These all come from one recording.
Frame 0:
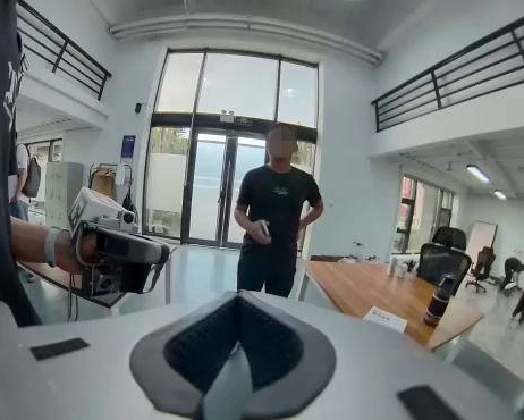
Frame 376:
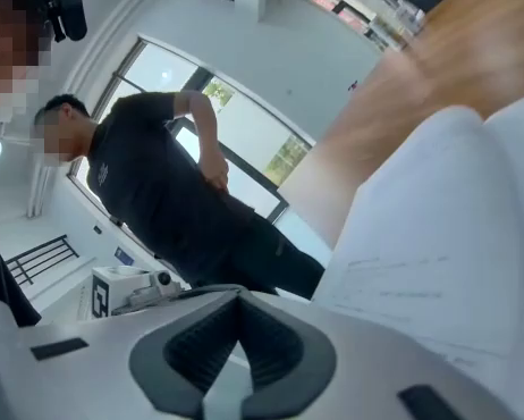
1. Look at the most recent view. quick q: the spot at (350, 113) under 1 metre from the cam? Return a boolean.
true
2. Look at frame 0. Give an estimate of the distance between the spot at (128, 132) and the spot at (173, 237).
roughly 2.47 metres
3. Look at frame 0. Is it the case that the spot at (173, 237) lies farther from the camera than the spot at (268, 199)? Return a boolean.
true
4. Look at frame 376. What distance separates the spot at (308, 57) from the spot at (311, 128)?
~1.24 metres
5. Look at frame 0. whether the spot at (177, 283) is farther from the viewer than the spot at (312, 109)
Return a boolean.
false
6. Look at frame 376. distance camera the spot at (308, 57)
The spot at (308, 57) sits about 2.25 metres away.
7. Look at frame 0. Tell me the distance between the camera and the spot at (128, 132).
That's 2.69 metres.
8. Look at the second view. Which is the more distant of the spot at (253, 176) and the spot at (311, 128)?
The farther one is the spot at (253, 176).
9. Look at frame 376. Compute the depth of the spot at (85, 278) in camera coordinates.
The depth is 2.36 metres.
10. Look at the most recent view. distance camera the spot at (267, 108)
2.63 metres from the camera.
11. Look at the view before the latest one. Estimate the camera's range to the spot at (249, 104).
Roughly 3.32 metres from the viewpoint.
